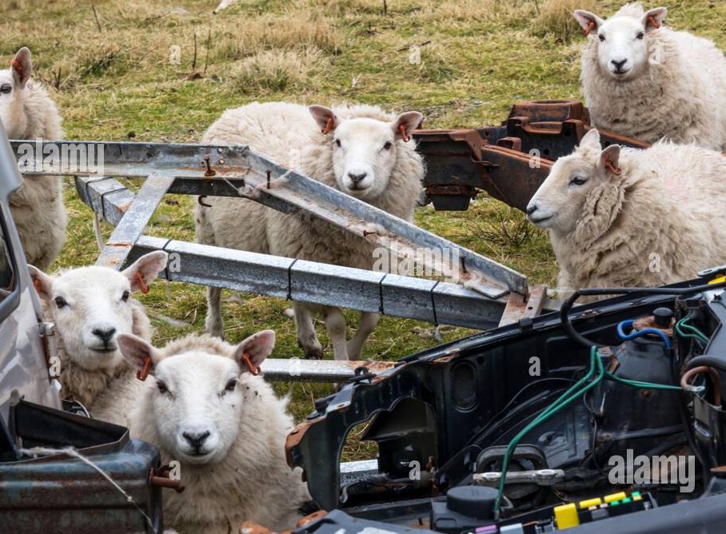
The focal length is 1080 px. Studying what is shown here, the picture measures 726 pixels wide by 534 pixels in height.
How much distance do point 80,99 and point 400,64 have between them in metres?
3.91

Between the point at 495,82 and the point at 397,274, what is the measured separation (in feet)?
24.4

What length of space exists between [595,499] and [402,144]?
4517 mm

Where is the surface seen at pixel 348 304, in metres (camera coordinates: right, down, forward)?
(-0.07, 0.18, 5.16)

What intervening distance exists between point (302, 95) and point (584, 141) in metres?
7.14

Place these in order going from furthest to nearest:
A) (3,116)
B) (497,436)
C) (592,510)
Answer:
(3,116) > (497,436) > (592,510)

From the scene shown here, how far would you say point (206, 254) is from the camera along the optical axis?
17.7 feet

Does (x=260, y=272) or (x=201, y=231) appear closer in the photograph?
(x=260, y=272)

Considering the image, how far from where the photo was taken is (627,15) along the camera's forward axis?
840 cm

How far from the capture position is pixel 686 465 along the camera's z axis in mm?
3078

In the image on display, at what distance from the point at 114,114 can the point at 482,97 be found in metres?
4.17

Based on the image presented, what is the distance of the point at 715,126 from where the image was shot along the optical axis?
8119 mm

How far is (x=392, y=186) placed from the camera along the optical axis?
693cm

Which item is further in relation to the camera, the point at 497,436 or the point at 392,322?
the point at 392,322

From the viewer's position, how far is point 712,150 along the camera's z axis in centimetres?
747

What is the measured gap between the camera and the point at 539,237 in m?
8.45

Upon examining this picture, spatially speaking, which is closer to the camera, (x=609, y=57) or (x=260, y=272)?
(x=260, y=272)

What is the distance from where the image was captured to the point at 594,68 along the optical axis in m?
8.41

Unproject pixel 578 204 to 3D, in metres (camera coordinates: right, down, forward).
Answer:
(1.11, -0.33, 5.55)

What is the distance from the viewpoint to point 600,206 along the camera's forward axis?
18.0 feet

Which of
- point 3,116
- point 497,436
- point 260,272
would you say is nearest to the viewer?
point 497,436

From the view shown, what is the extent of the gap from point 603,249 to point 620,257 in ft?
0.33

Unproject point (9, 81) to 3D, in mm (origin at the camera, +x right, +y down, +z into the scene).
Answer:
(-2324, -1218, 7289)
